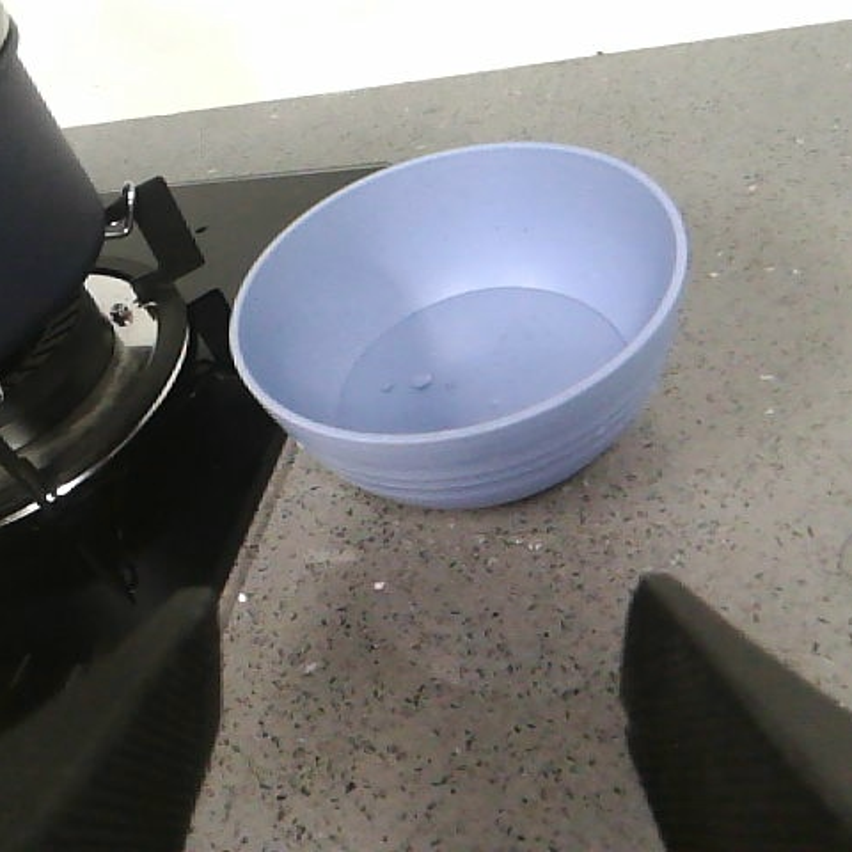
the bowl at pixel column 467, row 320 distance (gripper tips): 246 mm
